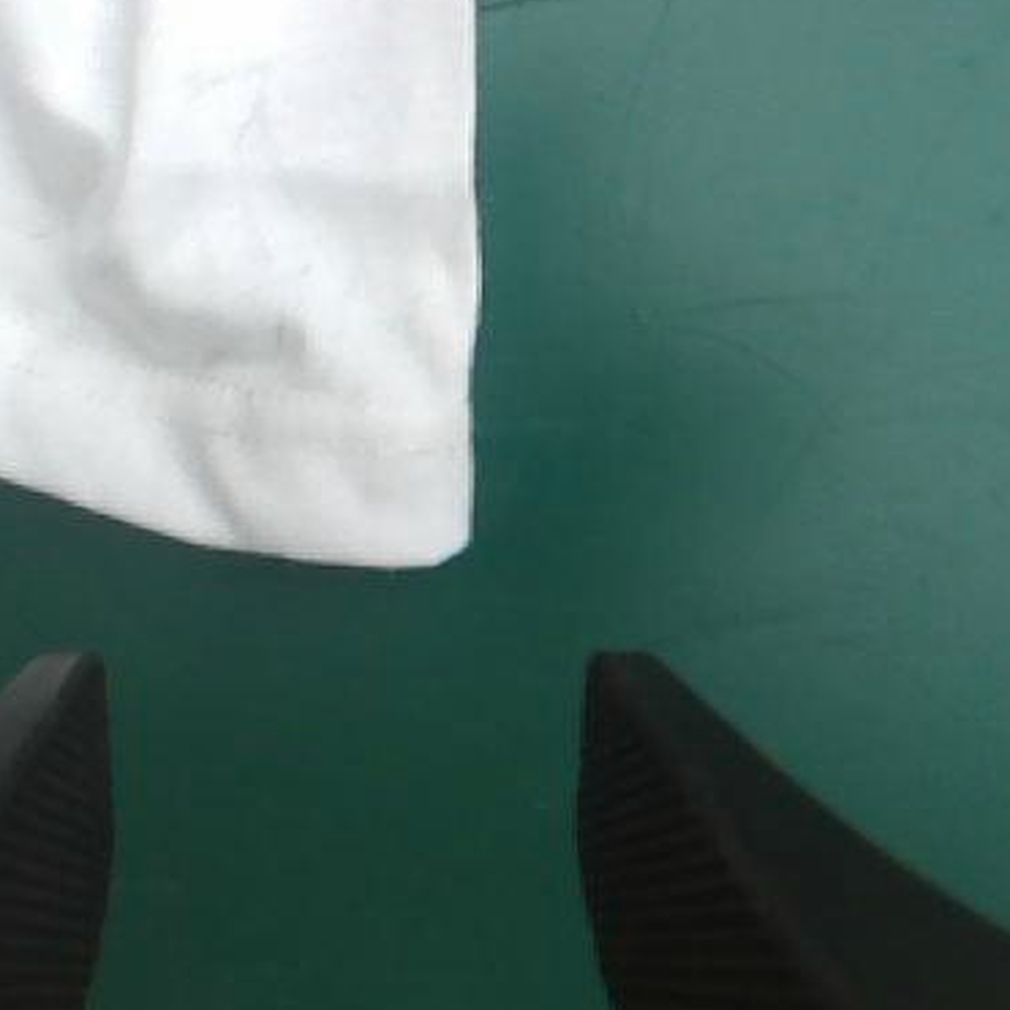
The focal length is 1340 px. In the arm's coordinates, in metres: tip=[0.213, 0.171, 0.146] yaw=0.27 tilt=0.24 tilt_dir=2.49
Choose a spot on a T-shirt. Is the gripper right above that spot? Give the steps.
T-shirt: at (74, 164)
Spot straight below the gripper: (393, 558)
Gap right in the image ≈ -0.043 m
Gap up in the image ≈ 0.051 m
Image right, in the arm's axes = (cos(yaw), sin(yaw)) = (cos(0.27), sin(0.27)) = (0.964, 0.267)
Image up, in the arm's axes = (-sin(yaw), cos(yaw)) = (-0.267, 0.964)
Move = gap right × image right + gap up × image up = -0.043 × (0.964, 0.267) + 0.051 × (-0.267, 0.964) = (-0.055, 0.038) m
New position = tip + move = (0.213, 0.171) + (-0.055, 0.038) = (0.158, 0.209) m
Distance to move = √((-0.055)² + 0.038²) = 0.067 m
Lined up (within 0.02 m)? 0.067 ≥ 0.02, so no
